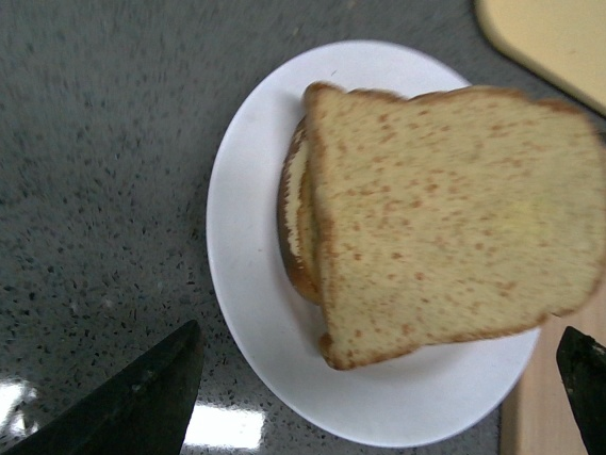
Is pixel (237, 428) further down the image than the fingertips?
Yes.
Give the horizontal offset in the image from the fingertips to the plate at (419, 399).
Right: 29 millimeters.
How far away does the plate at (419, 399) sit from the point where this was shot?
208 millimeters.
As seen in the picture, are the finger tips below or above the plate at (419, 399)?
Above.
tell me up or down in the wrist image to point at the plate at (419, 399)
Down.
